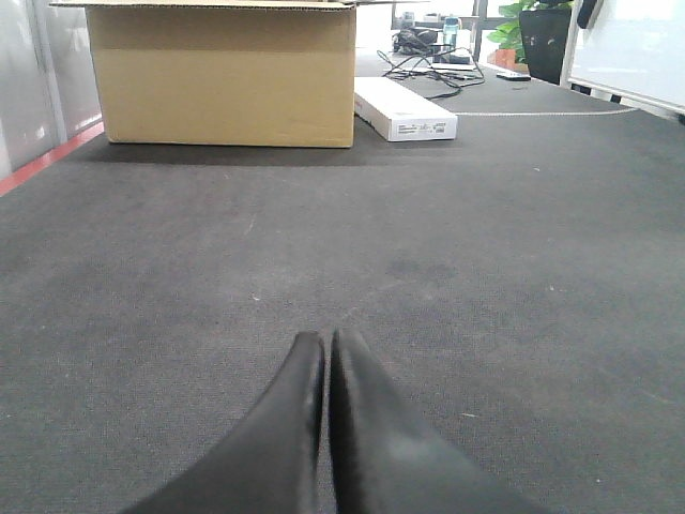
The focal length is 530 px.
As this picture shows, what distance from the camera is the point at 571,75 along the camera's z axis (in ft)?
5.628

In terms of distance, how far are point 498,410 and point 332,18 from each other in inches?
28.22

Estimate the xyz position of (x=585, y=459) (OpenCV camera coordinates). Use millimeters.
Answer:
(152, 134, 315)

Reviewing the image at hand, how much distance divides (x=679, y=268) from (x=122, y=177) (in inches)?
28.71

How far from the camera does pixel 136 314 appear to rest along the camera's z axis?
17.90 inches

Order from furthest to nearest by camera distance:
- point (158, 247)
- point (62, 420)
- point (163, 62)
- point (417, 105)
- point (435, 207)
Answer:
point (417, 105), point (163, 62), point (435, 207), point (158, 247), point (62, 420)

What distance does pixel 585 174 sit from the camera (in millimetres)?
850

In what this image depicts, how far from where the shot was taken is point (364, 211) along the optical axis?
685mm

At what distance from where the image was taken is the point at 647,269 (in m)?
0.543

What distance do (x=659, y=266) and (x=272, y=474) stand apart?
23.60 inches

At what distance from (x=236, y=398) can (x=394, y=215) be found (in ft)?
1.221

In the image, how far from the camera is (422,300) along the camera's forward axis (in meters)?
0.481

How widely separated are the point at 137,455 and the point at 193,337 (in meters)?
0.120

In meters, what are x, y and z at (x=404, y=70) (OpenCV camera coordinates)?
(0.288, -0.624, 2.023)

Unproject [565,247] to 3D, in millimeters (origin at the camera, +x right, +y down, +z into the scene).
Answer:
(263, 16, 589)

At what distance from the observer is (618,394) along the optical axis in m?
0.368

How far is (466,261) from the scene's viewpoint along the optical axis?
1.820 ft

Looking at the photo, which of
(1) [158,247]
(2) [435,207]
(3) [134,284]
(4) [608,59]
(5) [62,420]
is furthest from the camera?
(4) [608,59]

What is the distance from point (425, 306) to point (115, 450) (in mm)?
270

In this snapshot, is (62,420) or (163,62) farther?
(163,62)

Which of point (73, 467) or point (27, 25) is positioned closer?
point (73, 467)

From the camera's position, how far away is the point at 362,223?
0.650 m

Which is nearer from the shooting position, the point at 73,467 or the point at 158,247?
the point at 73,467
